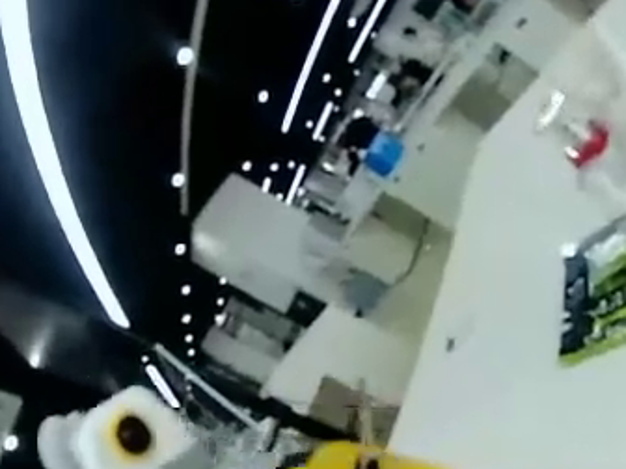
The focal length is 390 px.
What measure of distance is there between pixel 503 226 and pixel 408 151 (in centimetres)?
244.6

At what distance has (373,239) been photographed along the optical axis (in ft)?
12.759

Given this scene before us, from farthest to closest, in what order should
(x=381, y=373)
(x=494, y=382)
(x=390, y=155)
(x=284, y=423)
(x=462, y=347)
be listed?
(x=390, y=155), (x=381, y=373), (x=284, y=423), (x=462, y=347), (x=494, y=382)

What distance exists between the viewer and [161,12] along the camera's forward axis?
8.073 ft

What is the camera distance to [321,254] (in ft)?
14.932

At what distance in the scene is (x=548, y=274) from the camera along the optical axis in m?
0.400

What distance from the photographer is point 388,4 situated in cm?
490.1

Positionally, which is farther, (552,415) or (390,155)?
(390,155)

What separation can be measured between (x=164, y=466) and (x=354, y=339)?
2091 mm

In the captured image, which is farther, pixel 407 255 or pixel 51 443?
pixel 407 255

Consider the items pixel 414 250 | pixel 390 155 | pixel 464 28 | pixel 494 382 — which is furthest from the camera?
pixel 464 28

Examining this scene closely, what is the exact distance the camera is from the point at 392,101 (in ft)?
16.910

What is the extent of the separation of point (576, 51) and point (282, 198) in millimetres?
4983

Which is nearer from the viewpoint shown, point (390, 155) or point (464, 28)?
point (390, 155)

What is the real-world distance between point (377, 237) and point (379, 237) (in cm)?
1.9

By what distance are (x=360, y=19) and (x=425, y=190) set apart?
350.8cm

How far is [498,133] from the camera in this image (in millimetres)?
901

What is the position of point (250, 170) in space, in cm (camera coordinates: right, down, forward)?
(-84.7, -87.1, 518.1)

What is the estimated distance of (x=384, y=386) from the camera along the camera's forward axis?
2.022 m

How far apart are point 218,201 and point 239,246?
0.690 metres

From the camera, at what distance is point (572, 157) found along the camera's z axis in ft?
0.798

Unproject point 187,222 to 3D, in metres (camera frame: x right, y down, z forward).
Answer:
(-1.654, -0.187, 4.957)

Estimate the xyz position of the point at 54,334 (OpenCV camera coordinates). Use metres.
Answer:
(-0.515, 0.172, 0.628)
